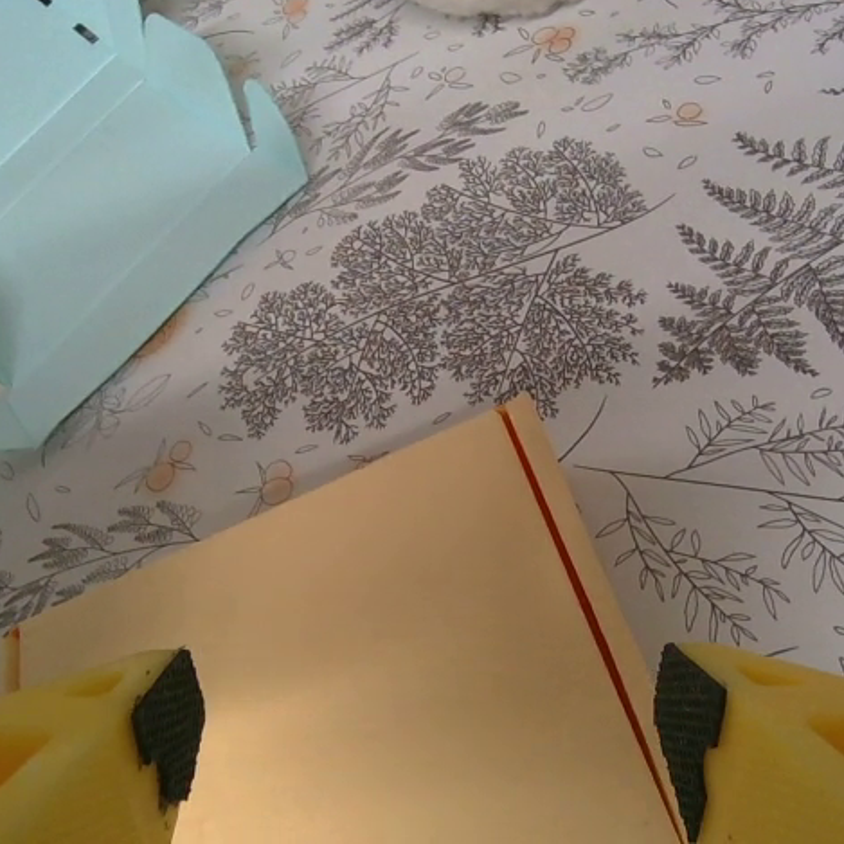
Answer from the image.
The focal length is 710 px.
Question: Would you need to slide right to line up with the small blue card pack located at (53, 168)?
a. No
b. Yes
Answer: a

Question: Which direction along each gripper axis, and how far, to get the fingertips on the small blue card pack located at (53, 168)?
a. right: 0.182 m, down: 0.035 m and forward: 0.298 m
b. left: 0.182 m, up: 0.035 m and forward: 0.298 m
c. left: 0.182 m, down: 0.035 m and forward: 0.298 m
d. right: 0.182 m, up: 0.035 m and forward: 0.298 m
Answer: b

